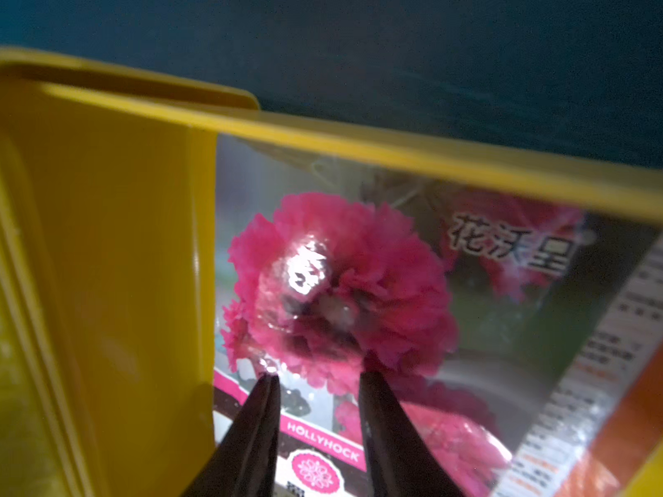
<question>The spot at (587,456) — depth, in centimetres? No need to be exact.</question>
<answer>Estimated at 9 cm.</answer>
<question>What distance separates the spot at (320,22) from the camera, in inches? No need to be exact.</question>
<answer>Roughly 3 in.</answer>
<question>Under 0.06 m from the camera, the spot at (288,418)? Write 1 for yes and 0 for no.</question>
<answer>0</answer>
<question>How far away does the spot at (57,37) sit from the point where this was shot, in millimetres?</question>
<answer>147 mm from the camera.</answer>
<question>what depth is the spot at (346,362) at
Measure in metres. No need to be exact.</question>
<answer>I'd say 0.10 m.</answer>
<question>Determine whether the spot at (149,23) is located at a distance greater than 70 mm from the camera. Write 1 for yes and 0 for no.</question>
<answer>1</answer>
